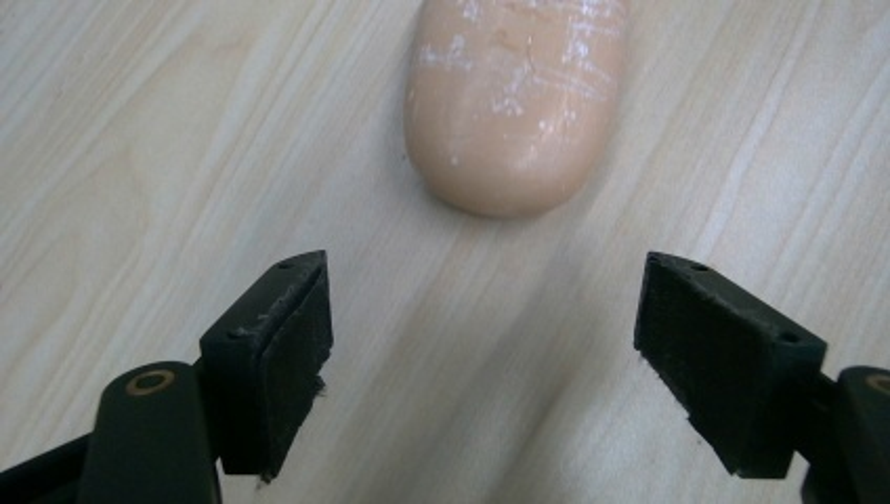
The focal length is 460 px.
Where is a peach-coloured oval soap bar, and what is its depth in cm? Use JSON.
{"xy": [517, 59], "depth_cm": 11.5}
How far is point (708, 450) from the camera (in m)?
0.125
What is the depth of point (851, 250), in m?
0.130
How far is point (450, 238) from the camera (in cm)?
13.7
